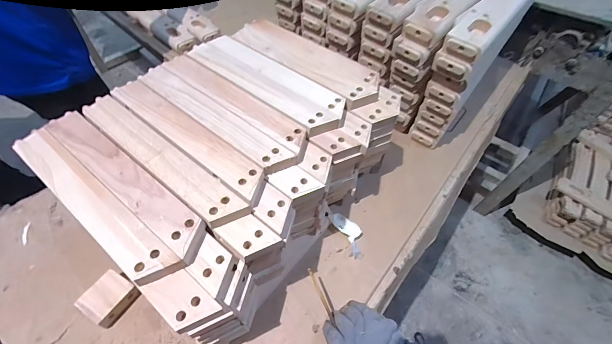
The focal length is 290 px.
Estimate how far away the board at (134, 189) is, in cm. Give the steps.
Edges: (58, 119), (198, 249)
Physical span ~ 23.9 cm
Span in the image = sqrt((198 - 58)**2 + (249 - 119)**2) = 191 px
Depth = focal length * physical span / span in the image = 290 * 23.9 / 191 = 36.3 cm
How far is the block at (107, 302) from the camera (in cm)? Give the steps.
Edges: (126, 278), (89, 319)
Physical span ~ 8.4 cm
Span in the image = sqrt((126 - 89)**2 + (319 - 278)**2) = 55 px
Depth = focal length * physical span / span in the image = 290 * 8.4 / 55 = 44.3 cm
